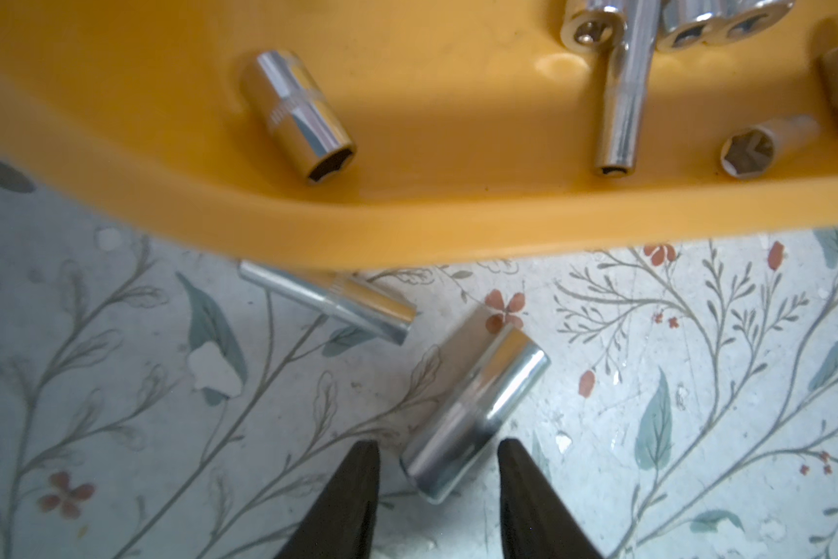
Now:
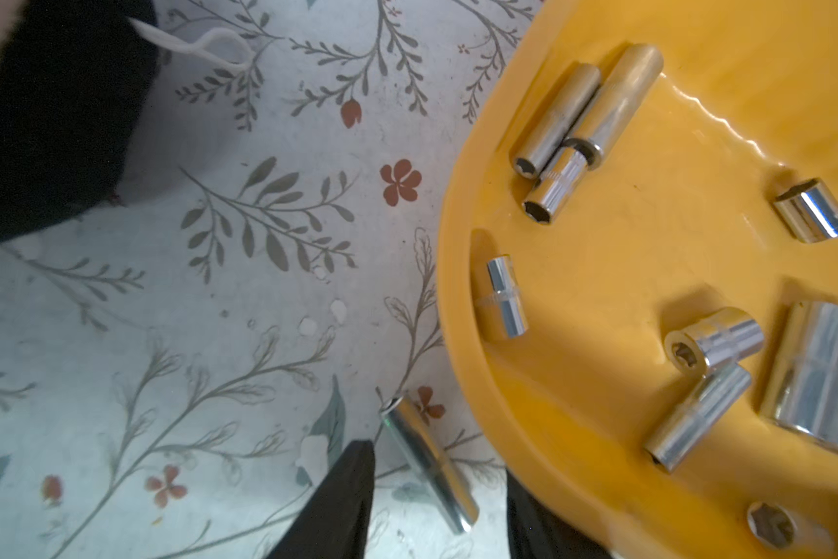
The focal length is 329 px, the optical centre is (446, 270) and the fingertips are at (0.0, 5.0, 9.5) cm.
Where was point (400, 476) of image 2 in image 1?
[320, 330]
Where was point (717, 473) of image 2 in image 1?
[672, 140]
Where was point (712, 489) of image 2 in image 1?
[678, 161]
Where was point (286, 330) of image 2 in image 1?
[84, 258]
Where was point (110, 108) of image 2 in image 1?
out of view
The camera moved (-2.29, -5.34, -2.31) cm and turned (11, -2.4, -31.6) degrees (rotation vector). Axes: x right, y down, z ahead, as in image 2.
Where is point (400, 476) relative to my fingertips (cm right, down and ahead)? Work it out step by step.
Match in image 1: (320, 330)
Lens distortion: small
Without the rotation = (320, 330) rotated by (-11, 2.4, 31.6) degrees = (301, 319)
Disparity in y = 319 - 476 = -157 px
Pixels from centre = 319 - 270 = 49 px
Depth = (focal length * move down - pixels from centre * move ahead) / disparity = (329 * (-5.34) - 49 * (-2.31)) / (-157) = (-1756.86 - (-113.19)) / (-157) = -1643.67 / (-157) = 10.5 cm
Right of the camera ≈ -1.4 cm
Down from the camera ≈ 6.2 cm
From the fingertips = (right, down, depth) - fingertips = (-1.4, 6.2, 10.5) - (0.0, 5.0, 9.5) = (-1.4, 1.2, 1.0) cm
Between the fingers? maybe
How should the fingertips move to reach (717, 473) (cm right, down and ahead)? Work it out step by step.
Match in image 1: (672, 140)
Lens distortion: small, but non-square pixels can throw off triangulation
Depth by eye ≈ 12.3 cm
Right of the camera ≈ 10.2 cm
Down from the camera ≈ 7.1 cm
From the fingertips = (right, down, depth) - fingertips = (10.2, 7.1, 12.3) - (0.0, 5.0, 9.5) = (10.2, 2.1, 2.8) cm
Between the fingers? no
